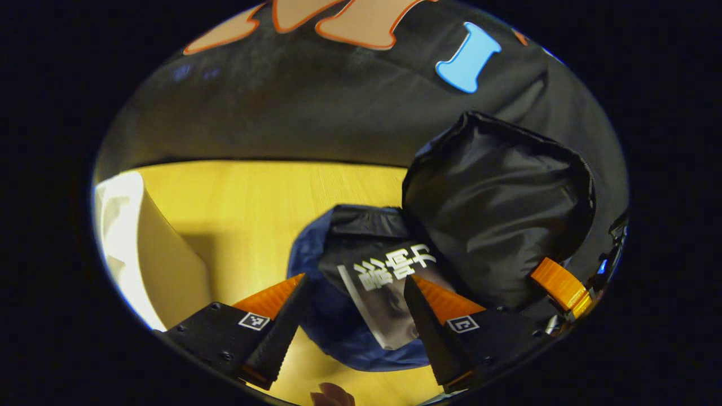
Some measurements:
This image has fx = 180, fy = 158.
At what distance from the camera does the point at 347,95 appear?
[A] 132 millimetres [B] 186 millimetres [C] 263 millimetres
[C]
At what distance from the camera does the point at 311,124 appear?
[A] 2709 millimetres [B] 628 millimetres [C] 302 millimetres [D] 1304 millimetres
[C]
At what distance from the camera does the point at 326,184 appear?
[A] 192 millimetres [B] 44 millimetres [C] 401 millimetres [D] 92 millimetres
[C]
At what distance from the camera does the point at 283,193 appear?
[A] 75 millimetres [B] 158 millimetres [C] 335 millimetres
[C]
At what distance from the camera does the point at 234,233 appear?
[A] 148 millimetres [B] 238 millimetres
[B]
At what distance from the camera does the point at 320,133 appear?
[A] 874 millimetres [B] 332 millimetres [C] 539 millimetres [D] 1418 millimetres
[B]
